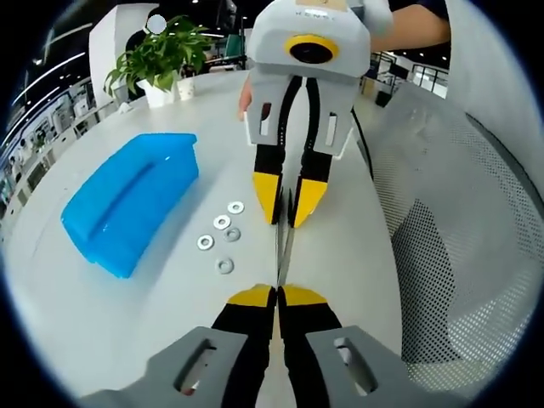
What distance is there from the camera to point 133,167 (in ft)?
0.638

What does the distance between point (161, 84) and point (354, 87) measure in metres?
0.577

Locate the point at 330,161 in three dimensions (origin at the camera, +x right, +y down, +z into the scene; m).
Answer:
(0.041, -0.033, 0.128)

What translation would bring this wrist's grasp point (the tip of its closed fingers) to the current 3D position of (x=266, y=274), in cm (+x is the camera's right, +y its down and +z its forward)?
(-1.0, -0.5, 1.5)

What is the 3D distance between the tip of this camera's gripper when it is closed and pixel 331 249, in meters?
0.059

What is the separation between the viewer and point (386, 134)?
0.248m

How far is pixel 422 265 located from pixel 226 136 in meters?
0.329

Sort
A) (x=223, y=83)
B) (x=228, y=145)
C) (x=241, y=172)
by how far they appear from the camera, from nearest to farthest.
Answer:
(x=241, y=172)
(x=228, y=145)
(x=223, y=83)

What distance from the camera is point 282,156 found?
0.134 metres

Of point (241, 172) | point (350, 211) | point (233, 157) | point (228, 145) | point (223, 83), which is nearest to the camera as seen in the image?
point (350, 211)

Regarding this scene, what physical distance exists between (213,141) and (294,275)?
24.1 cm

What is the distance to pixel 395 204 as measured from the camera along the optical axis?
194 millimetres

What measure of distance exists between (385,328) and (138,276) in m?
0.211

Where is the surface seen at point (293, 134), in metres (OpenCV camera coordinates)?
(0.032, -0.122, 0.293)

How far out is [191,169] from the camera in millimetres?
186

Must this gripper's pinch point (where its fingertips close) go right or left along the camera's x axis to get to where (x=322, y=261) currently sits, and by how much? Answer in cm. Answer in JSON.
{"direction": "right", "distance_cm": 3.5}

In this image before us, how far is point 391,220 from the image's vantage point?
0.186 m

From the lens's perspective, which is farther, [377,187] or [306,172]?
[377,187]

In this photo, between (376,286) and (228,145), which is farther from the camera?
(228,145)

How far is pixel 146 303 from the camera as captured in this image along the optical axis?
10.1cm

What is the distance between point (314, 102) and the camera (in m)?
0.120

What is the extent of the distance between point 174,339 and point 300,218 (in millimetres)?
141

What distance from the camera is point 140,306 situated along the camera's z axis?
9.8 cm

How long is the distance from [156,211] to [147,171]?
112mm

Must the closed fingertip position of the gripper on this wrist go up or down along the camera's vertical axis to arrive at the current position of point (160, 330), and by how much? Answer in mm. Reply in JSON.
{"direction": "down", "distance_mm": 35}

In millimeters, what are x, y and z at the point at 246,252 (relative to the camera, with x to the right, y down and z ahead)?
(-23, 38, 143)

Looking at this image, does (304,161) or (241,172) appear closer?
(304,161)
